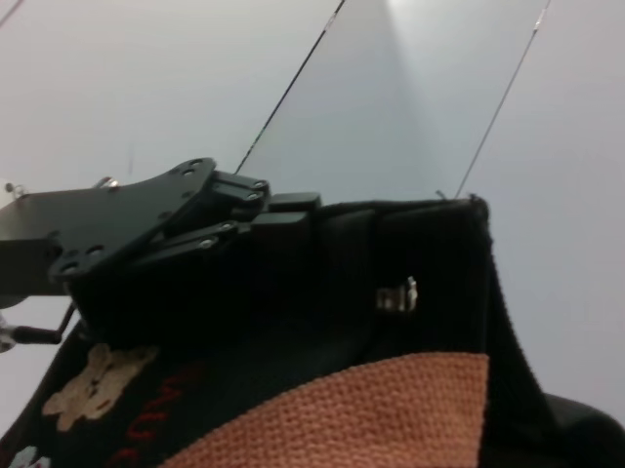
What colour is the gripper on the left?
Black
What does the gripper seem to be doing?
It seems to be gripping or handling the edge of a dark fabric item, perhaps a bag.
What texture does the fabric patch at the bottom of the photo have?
It has a coarse, woven texture.
If I drew a straight line from pixel (39, 120) to the spot at (399, 295), how long would it be?
Roughly 26.6 inches
